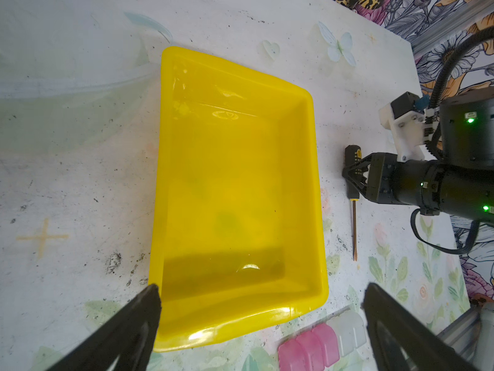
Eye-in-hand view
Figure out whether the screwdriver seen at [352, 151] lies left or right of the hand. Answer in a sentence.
To line up with the screwdriver seen at [352, 151], the gripper must shift right.
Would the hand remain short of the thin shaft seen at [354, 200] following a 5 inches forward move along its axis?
yes
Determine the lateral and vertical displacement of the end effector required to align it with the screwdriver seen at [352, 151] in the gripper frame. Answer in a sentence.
The alignment correction needed for the screwdriver seen at [352, 151] in the end effector's frame is 0.155 meters to the right and 0.036 meters down.
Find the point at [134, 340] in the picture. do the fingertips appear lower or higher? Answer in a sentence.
The fingertips are higher in the picture.
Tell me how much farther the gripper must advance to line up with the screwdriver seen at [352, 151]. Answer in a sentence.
The forward distance from the fingertips along the gripper's pointing direction to the screwdriver seen at [352, 151] is 0.293 meters.
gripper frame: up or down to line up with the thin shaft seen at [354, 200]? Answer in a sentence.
For pointing at the thin shaft seen at [354, 200], the required vertical shift in gripper coordinates is down.
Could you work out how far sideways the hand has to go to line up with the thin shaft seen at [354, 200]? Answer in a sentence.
Relative to the jaws, the side-to-side position of the thin shaft seen at [354, 200] is 0.161 meters to the right.
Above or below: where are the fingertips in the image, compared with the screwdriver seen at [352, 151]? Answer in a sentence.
The fingertips appear below the screwdriver seen at [352, 151] in the image.
